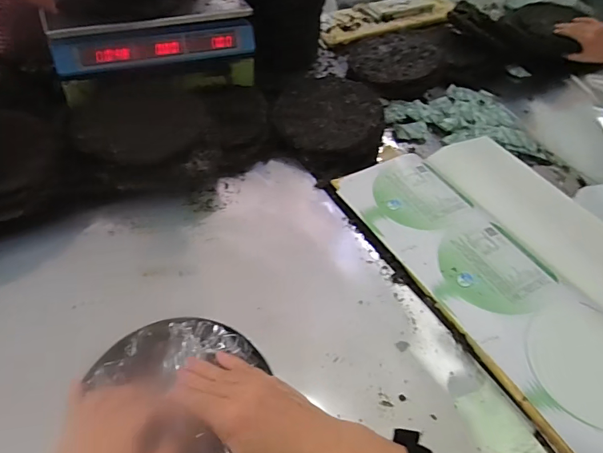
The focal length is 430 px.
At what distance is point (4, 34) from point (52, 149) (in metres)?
0.524

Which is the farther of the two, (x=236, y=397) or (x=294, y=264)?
(x=294, y=264)

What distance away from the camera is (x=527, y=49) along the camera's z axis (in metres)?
1.082

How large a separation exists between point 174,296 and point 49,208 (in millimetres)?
239

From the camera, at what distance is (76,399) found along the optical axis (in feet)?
1.173

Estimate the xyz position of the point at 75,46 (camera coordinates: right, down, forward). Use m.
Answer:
(-0.368, -0.292, 0.694)

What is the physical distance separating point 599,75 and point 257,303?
3.714 ft

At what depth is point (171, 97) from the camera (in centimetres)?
78.9

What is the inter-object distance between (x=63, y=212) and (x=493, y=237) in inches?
25.18

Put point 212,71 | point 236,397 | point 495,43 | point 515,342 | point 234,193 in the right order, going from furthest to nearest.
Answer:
1. point 495,43
2. point 212,71
3. point 234,193
4. point 515,342
5. point 236,397

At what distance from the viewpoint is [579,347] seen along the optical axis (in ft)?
1.680

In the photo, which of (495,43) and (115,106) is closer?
(115,106)

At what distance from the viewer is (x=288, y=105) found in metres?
0.823

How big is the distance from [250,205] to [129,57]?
13.18 inches

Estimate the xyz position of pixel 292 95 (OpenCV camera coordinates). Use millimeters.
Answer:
(-17, -257, 841)

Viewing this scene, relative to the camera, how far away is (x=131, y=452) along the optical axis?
0.313 metres

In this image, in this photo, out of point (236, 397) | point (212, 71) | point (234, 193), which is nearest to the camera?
point (236, 397)

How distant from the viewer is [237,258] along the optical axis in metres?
0.605

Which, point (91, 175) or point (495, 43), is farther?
point (495, 43)

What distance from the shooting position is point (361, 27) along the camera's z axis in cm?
119.7

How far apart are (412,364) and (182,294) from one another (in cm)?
30.5

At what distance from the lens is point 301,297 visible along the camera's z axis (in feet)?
1.881

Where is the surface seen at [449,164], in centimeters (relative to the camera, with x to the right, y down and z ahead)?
(28.1, -11.8, 81.3)
